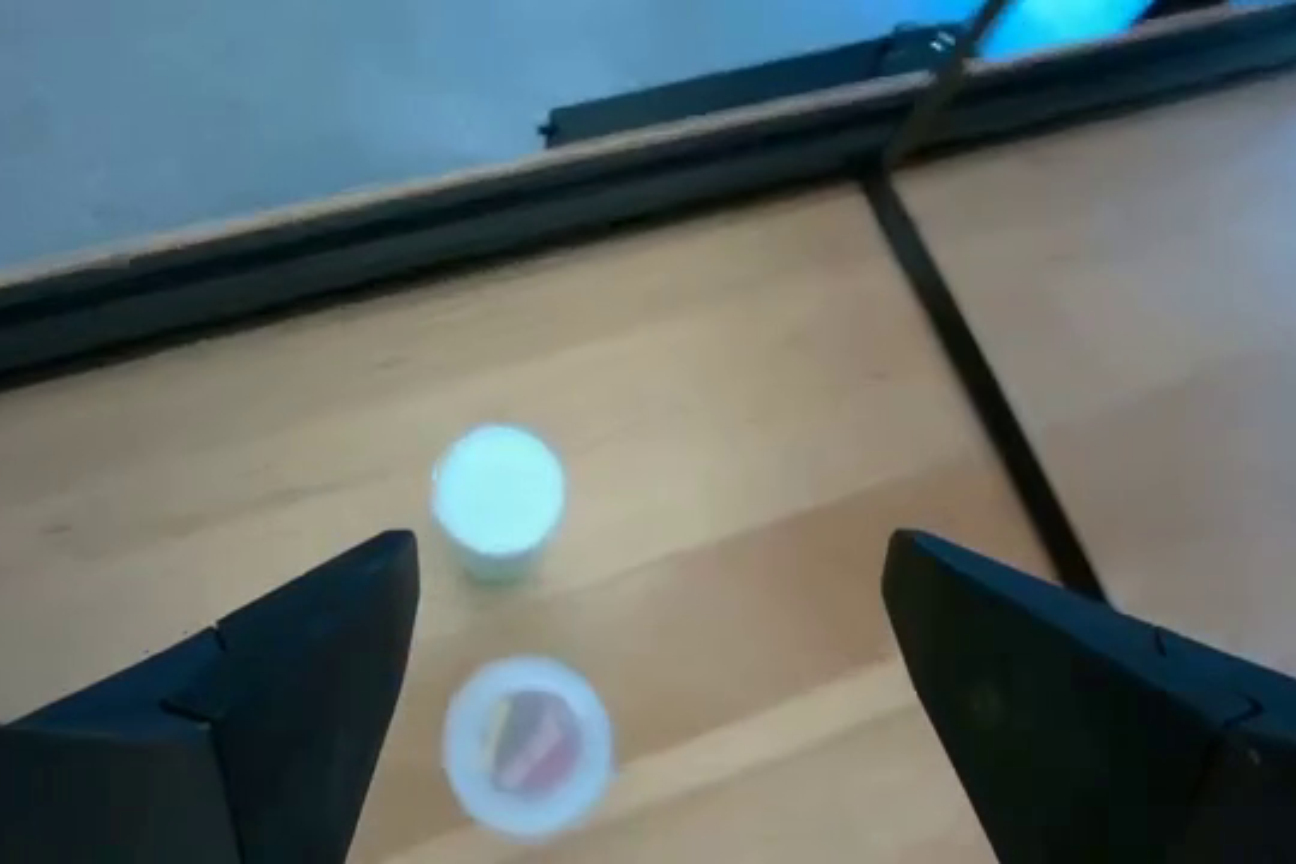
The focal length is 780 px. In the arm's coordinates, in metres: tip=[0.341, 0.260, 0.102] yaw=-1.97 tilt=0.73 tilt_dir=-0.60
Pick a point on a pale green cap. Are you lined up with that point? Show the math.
Pale green cap: at (500, 495)
Where the gripper would land if it went straight down: (549, 649)
Gap right in the picture: about -0.019 m
Gap up in the picture: about 0.024 m
Picture right, in the arm's axes = (cos(yaw), sin(yaw)) = (cos(-1.97), sin(-1.97)) = (-0.389, -0.921)
Picture up, in the arm's axes = (-sin(yaw), cos(yaw)) = (0.921, -0.389)
Move = gap right * picture right + gap up * picture up = -0.019 * (-0.389, -0.921) + 0.024 * (0.921, -0.389) = (0.029, 0.008) m
Target = tip + move = (0.341, 0.260) + (0.029, 0.008) = (0.370, 0.268) m
Distance to move = sqrt(0.029^2 + 0.008^2) = 0.030 m
Lined up (within 0.02 m)? 0.030 >= 0.02, so no
